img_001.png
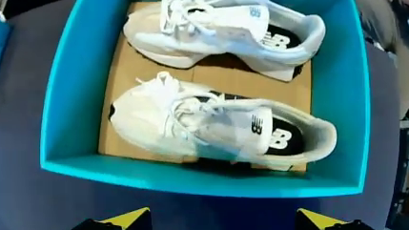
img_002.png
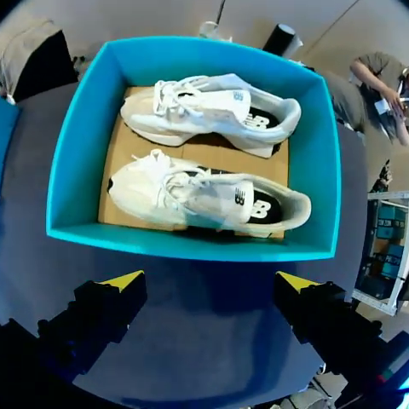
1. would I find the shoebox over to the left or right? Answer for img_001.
right
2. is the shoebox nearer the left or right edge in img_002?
right
